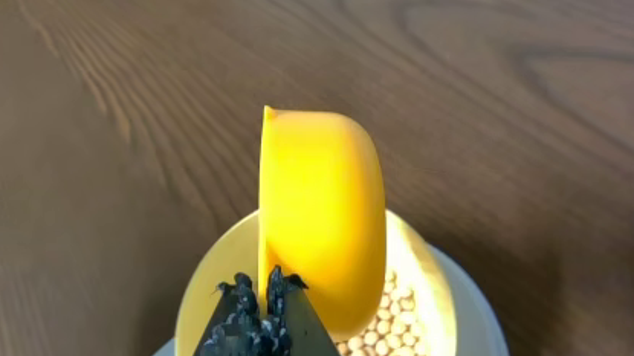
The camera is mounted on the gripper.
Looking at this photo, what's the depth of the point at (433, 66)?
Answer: around 0.381 m
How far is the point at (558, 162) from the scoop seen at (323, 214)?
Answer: around 0.244 m
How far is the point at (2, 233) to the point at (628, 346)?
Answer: around 0.452 m
